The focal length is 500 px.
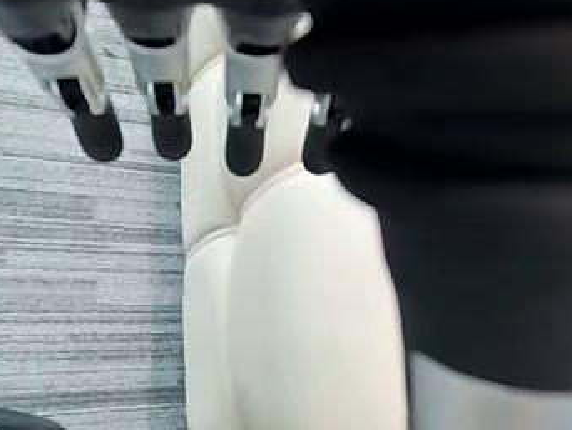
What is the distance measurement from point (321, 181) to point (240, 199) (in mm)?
86

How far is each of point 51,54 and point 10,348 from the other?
52.0 cm

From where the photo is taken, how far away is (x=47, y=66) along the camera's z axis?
0.118 m

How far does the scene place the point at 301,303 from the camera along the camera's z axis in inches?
12.30

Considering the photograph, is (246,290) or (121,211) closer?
(246,290)

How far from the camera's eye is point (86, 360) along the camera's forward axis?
0.554 metres

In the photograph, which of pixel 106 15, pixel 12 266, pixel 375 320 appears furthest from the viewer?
pixel 106 15

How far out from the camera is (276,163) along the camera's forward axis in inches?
13.97

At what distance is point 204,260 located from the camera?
461 millimetres

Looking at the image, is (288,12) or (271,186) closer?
(288,12)

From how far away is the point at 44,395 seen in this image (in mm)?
523

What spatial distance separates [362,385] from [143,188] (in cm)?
45.6

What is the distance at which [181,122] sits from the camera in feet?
0.564

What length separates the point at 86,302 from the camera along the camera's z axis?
1.889 feet

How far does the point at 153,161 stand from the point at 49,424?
347 mm

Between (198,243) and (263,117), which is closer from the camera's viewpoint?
(263,117)

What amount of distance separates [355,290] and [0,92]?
0.543 m

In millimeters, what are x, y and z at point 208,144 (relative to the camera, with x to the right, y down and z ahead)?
(-74, -65, 478)

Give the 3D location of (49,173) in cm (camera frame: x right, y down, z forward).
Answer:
(-29.3, -5.2, 60.9)

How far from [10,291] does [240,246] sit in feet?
1.066

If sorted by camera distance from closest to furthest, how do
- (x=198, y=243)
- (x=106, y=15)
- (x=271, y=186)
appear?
(x=271, y=186) < (x=198, y=243) < (x=106, y=15)

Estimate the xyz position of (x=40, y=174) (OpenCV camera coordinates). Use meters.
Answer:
(-0.301, -0.049, 0.605)

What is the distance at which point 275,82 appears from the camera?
146mm
